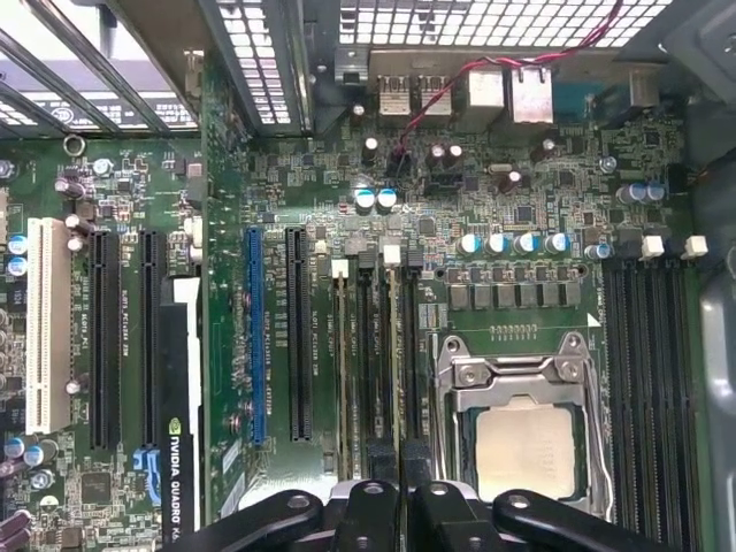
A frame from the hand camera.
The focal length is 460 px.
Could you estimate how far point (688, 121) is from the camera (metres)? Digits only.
0.215
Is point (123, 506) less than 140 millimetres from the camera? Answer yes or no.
No
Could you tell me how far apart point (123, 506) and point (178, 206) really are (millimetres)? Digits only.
130
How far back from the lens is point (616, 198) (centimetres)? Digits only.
21.2
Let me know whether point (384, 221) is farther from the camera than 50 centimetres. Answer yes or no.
No
